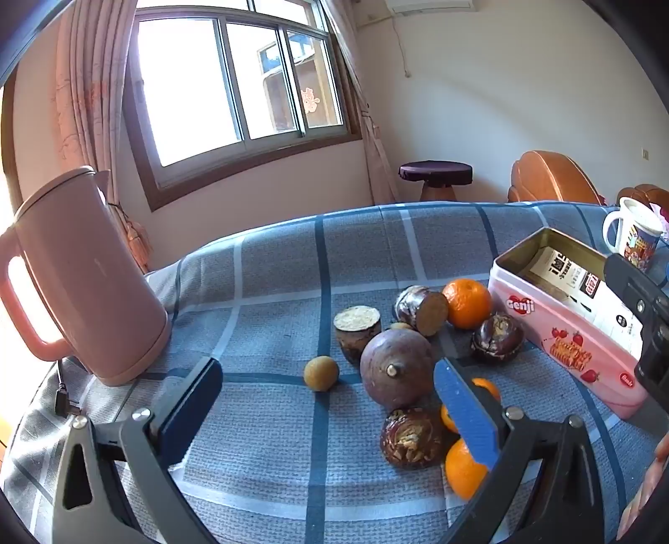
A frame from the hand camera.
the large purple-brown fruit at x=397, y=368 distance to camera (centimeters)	13
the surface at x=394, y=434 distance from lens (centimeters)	12
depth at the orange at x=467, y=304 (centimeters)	18
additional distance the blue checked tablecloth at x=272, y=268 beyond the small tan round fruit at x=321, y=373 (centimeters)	12
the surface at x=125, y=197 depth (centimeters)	69
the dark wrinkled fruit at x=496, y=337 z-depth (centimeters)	16
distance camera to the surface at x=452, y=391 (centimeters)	9
